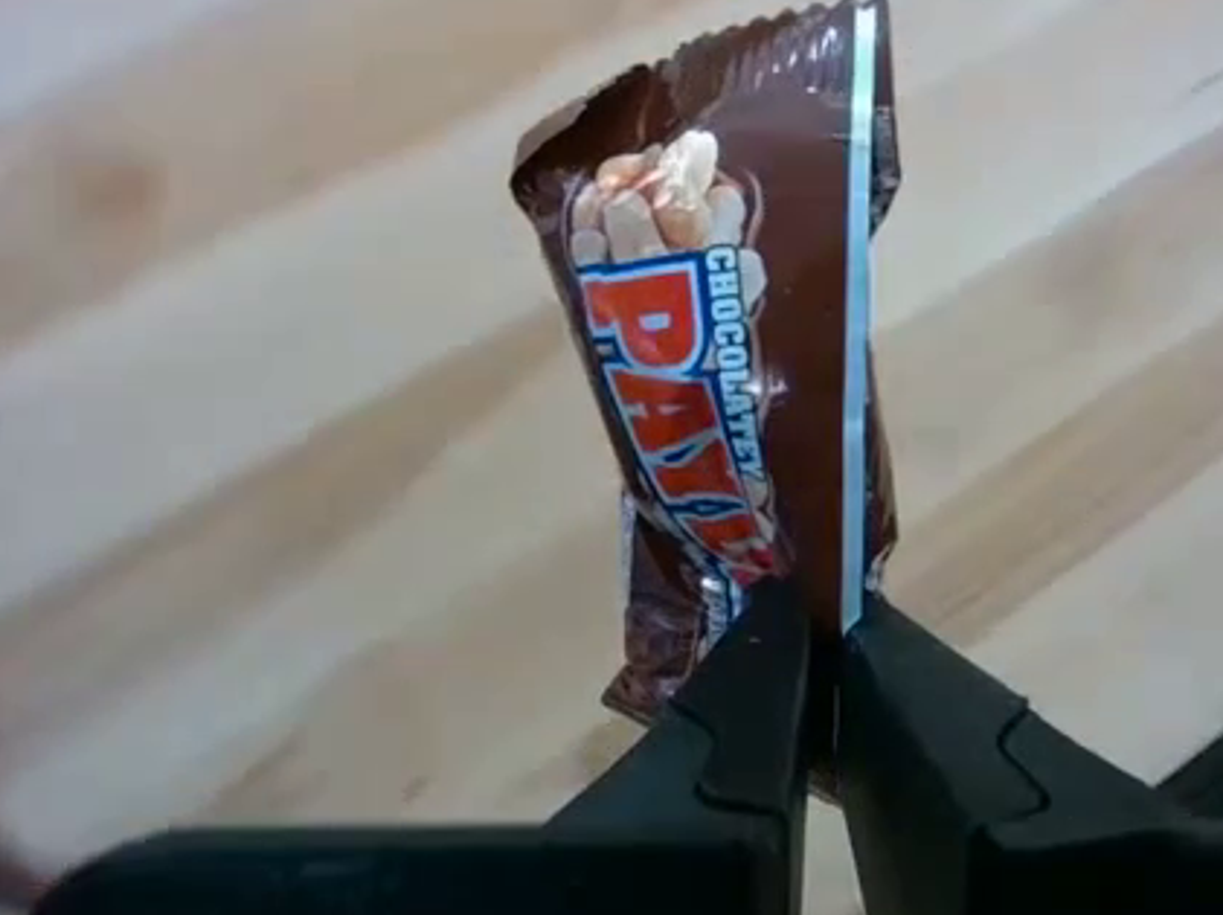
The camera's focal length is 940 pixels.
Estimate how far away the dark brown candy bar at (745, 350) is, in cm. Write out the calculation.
Physical span ≈ 5.4 cm
Opposite edges: (689, 43), (786, 572)
Span in pixels = √((786 - 689)² + (572 - 43)²) = 538 px
Distance from the camera = focal length × physical span / span in pixels = 940 × 5.4 / 538 = 9.4 cm
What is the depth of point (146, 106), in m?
0.20
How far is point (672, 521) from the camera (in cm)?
10.6
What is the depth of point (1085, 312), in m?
0.24
